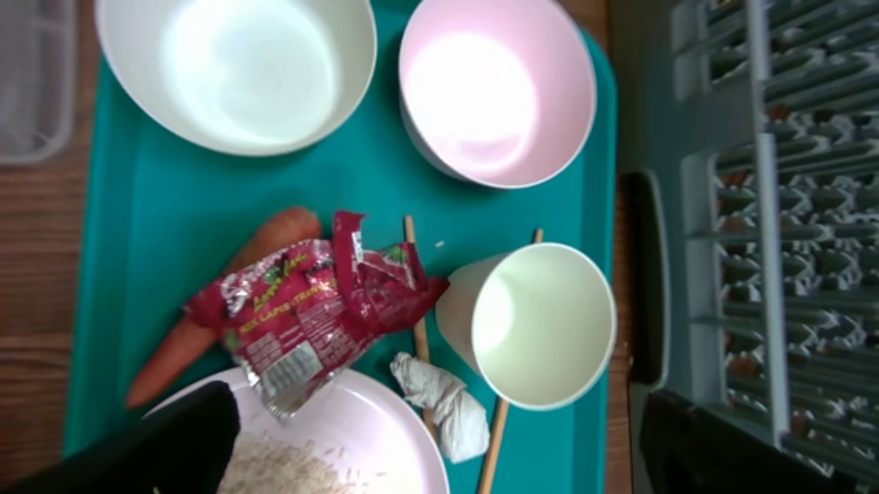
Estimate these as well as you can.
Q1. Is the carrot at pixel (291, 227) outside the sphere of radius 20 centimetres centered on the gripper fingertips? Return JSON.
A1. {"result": false}

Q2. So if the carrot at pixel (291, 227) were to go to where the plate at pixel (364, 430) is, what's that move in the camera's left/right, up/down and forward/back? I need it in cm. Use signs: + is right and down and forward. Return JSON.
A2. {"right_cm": 3.3, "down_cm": 11.5, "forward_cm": 2.6}

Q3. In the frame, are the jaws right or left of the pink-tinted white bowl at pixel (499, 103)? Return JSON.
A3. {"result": "left"}

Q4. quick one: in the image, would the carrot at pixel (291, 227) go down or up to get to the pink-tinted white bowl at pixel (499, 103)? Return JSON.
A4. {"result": "up"}

